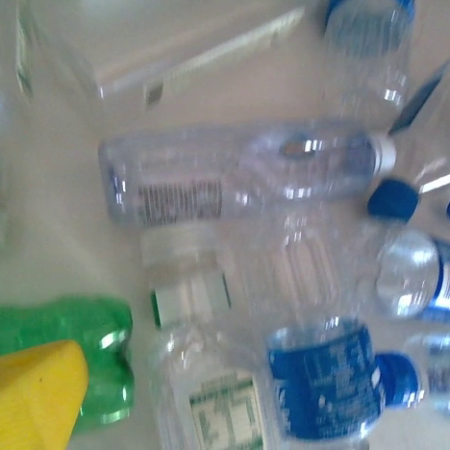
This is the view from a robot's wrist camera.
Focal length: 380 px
Pushing the green bottle seen at (96, 320) to the white cap seen at (385, 147) moves it, in depth from the camera, farther
the on-screen vertical direction for getting the crushed white-capped bottle seen at (194, 173) to the green bottle seen at (96, 320) is down
Along the image's vertical axis, the white cap seen at (385, 147) is displaced from the green bottle seen at (96, 320) in this direction: up.
Side of the green bottle seen at (96, 320) the gripper is on (as seen in the image): right
direction to move the green bottle seen at (96, 320) to reach the white cap seen at (385, 147), left or right: right
